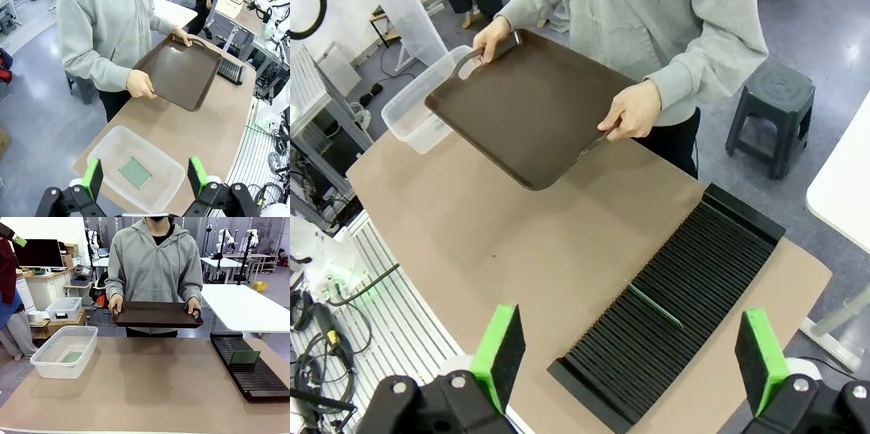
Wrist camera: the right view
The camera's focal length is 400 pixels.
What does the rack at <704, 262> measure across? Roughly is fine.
Roughly 18 centimetres
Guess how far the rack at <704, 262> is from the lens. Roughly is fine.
Roughly 74 centimetres
